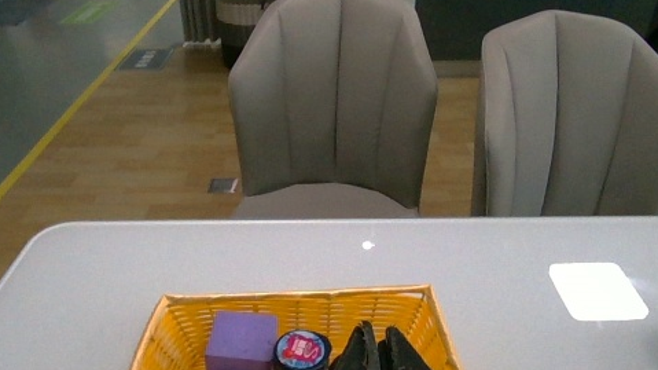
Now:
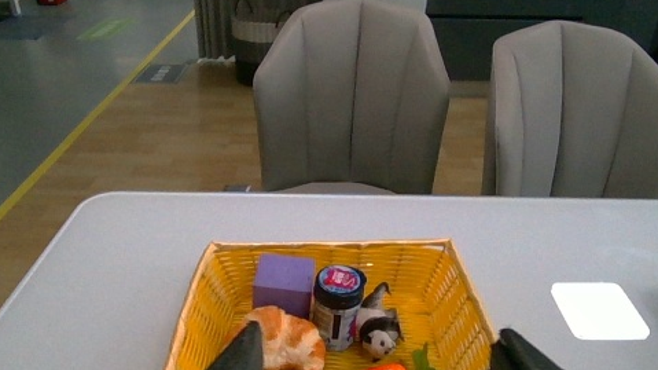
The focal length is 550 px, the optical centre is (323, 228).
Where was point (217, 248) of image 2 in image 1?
[170, 302]
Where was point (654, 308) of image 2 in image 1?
[656, 354]
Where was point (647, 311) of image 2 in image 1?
[649, 357]
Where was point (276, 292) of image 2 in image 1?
[232, 361]
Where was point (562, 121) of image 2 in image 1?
[558, 120]
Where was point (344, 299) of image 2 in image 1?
out of view
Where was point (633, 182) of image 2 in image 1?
[633, 182]
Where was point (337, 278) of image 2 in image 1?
[298, 348]
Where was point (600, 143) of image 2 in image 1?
[599, 142]
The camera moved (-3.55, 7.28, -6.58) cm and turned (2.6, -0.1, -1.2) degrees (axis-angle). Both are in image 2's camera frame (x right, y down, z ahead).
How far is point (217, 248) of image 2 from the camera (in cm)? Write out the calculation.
Match in image 1: (170, 302)
Lens distortion: small
Without the rotation = (170, 302) rotated by (-2.6, 0.1, 1.2) degrees = (168, 324)
Shift in y = 324 − 248 = 76 px
Pixels from centre = 324 − 228 = 96 px
Depth = (focal length × move down − pixels from centre × move ahead) / shift = (550 × 7.28 − 96 × (-6.58)) / 76 = (4004 − (-631.68)) / 76 = 4635.68 / 76 = 61.0 cm
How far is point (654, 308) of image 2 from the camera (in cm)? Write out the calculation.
Match in image 1: (656, 354)
Lens distortion: small
Without the rotation = (656, 354) rotated by (-2.6, 0.1, 1.2) degrees = (658, 388)
Shift in y = 388 − 308 = 80 px
Pixels from centre = 388 − 228 = 160 px
Depth = (focal length × move down − pixels from centre × move ahead) / shift = (550 × 7.28 − 160 × (-6.58)) / 80 = (4004 − (-1052.8)) / 80 = 5056.8 / 80 = 63.2 cm
